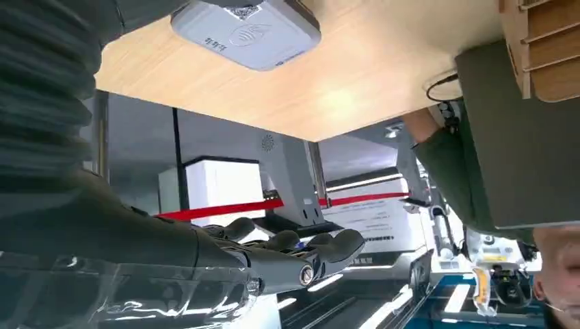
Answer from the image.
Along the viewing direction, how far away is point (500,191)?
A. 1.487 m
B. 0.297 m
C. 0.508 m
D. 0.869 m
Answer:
B.
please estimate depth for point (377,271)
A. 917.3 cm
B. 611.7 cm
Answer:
B.
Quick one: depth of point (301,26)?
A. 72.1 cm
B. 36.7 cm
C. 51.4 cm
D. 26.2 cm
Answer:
D.
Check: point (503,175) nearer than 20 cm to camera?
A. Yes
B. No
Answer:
B.
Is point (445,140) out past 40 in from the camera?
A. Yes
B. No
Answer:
B.
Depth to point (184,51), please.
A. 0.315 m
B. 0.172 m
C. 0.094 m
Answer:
A.
